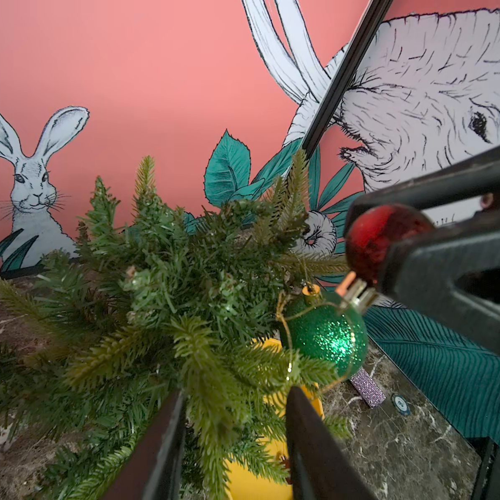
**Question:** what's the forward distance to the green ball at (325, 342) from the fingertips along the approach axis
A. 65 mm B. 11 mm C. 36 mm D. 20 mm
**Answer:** A

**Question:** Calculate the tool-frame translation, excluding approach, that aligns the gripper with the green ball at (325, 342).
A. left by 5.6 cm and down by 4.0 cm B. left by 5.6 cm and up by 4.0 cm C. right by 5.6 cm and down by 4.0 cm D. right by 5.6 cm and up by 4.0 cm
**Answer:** C

